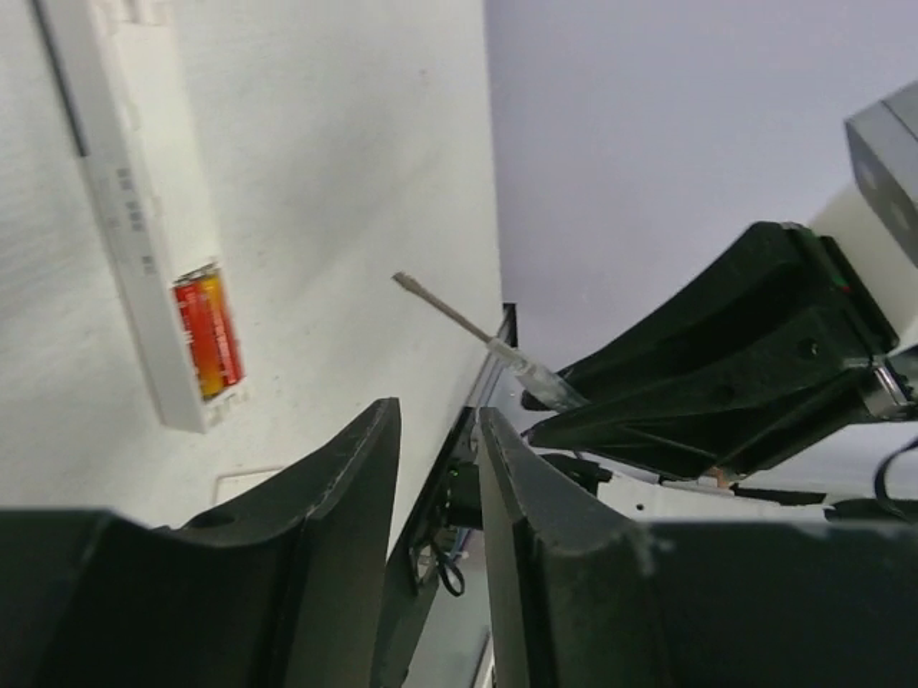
**Suppose the battery seen at x=190, y=294 is centered in the frame; which way should the camera turn to center the screwdriver seen at x=547, y=386 instead, right or left?**
right

**If someone meant to list the screwdriver seen at x=547, y=386 and the battery seen at x=190, y=294 from right to left but mistakenly went left to right, which would they name first, the battery seen at x=190, y=294 or the screwdriver seen at x=547, y=386?**
the battery

